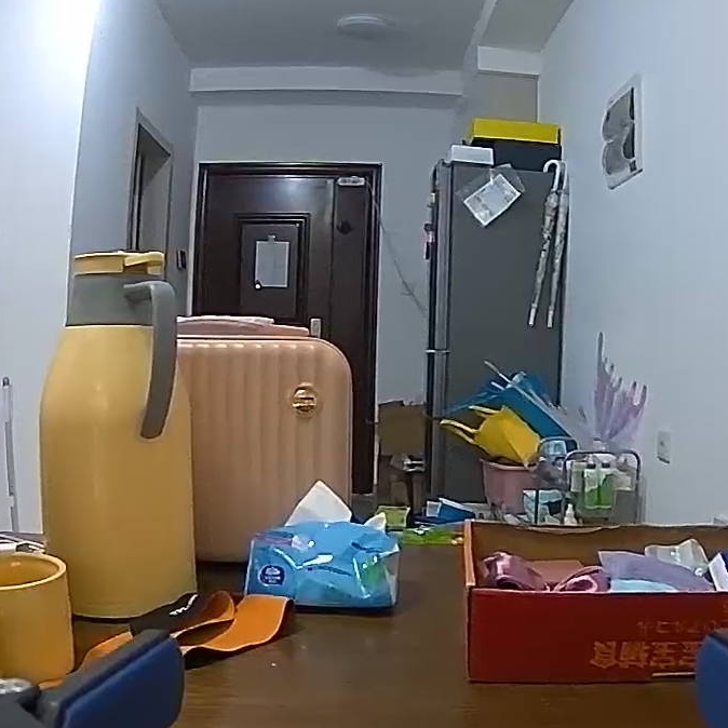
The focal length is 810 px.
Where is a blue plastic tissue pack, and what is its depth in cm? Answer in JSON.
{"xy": [323, 567], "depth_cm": 69.9}
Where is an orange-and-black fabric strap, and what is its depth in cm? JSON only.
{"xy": [231, 621], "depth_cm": 64.7}
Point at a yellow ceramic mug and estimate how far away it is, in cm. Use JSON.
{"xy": [10, 621], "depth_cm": 47.0}
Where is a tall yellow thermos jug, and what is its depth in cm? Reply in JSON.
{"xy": [118, 437], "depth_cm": 62.4}
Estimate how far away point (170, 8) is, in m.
3.608
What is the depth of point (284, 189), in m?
5.005
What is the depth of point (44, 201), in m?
2.722
